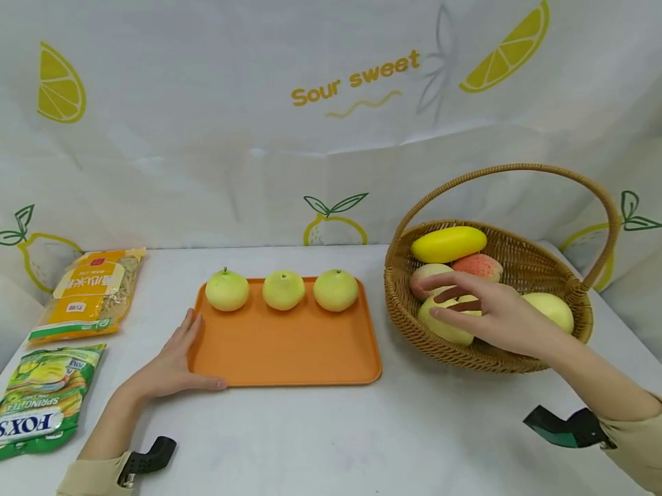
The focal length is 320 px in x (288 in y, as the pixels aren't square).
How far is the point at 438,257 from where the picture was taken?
58.1 cm

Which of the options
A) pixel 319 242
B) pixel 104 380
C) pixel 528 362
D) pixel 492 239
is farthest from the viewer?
pixel 319 242

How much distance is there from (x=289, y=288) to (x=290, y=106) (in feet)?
0.979

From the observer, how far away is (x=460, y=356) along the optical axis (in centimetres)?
40.2

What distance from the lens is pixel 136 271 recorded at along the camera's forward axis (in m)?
0.589

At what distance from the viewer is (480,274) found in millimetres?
542

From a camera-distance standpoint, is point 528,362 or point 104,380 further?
point 104,380

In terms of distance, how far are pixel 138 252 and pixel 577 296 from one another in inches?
28.88

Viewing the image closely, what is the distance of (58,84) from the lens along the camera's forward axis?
1.252 feet

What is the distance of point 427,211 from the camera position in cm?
60.3

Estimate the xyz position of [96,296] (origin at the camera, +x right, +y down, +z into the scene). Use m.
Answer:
(-0.416, 0.096, 0.524)

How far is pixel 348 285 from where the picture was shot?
0.530 meters

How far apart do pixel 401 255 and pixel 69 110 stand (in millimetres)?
555

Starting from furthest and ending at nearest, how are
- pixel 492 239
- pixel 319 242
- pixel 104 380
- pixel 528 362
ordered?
1. pixel 319 242
2. pixel 492 239
3. pixel 104 380
4. pixel 528 362

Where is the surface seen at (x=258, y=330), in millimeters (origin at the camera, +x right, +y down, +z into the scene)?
(-121, 152, 523)

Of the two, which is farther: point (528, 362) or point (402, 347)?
point (402, 347)

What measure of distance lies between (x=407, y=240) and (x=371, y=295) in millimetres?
126

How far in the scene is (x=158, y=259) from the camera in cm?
62.0

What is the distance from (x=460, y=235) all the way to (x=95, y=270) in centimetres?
66.1

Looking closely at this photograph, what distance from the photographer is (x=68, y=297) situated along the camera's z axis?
0.514 meters

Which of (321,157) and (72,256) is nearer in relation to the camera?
(321,157)

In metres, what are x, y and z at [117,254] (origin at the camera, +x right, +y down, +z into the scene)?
(-0.430, 0.016, 0.601)

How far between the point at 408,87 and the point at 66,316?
663 millimetres
